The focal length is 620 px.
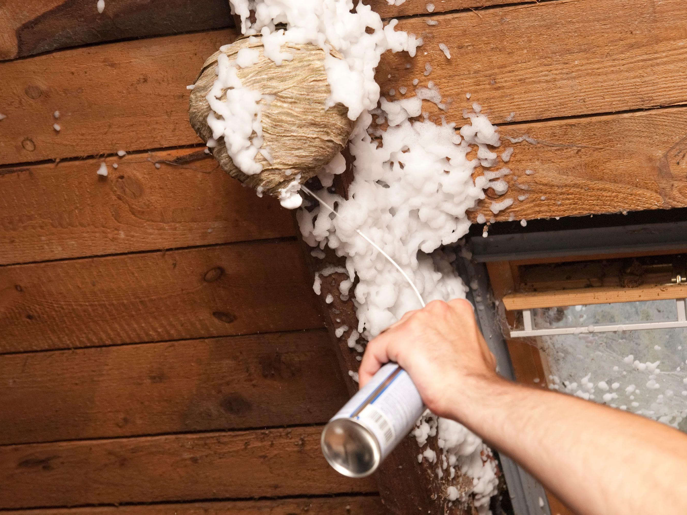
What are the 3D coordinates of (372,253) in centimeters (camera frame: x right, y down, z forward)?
(4, -1, 91)

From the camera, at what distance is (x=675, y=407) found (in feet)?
3.82

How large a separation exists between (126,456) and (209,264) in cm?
55

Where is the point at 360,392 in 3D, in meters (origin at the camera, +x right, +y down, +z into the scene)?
(0.02, 0.14, 0.65)

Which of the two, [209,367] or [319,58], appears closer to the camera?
[319,58]

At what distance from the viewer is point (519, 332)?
1.14 m

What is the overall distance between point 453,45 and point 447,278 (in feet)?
1.33

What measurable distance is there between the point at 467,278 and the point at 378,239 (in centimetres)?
30

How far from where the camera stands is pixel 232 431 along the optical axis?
1323 millimetres

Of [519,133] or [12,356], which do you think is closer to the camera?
[519,133]

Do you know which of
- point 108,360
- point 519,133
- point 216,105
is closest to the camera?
point 216,105

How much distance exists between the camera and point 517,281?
1.13 metres

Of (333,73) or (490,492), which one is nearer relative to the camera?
(333,73)

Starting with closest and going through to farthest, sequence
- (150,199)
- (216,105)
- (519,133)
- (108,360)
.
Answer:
(216,105) < (519,133) < (150,199) < (108,360)

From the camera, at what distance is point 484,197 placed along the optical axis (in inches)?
36.8

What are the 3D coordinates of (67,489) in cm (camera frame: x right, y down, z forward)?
(-64, 54, 143)

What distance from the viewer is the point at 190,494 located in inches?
55.3

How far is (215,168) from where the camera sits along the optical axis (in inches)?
40.6

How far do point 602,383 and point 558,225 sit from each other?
0.38m

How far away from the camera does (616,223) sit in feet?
3.22

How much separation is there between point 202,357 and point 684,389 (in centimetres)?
93

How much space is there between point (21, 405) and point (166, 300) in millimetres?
461

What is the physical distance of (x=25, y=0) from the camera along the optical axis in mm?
947
